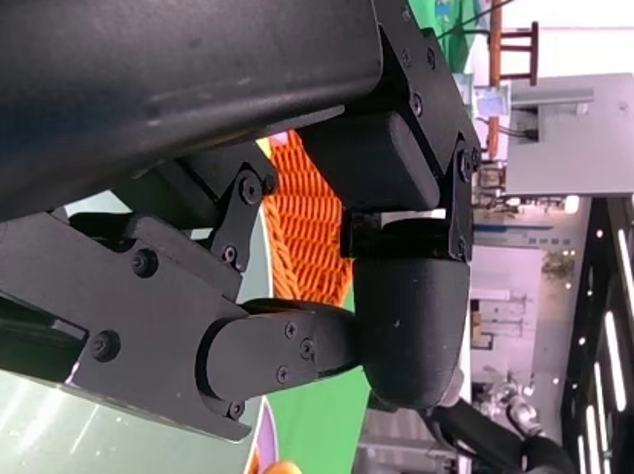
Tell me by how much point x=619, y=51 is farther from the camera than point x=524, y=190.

about 0.57 meters

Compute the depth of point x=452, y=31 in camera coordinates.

about 1.09 meters

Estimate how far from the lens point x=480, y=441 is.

about 1.96 meters

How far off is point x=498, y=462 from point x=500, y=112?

about 1.41 meters

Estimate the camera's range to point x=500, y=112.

about 1.02 meters

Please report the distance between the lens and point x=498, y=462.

about 1.97 meters

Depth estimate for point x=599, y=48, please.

about 1.92 meters

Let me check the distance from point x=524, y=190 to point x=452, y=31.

about 0.44 meters

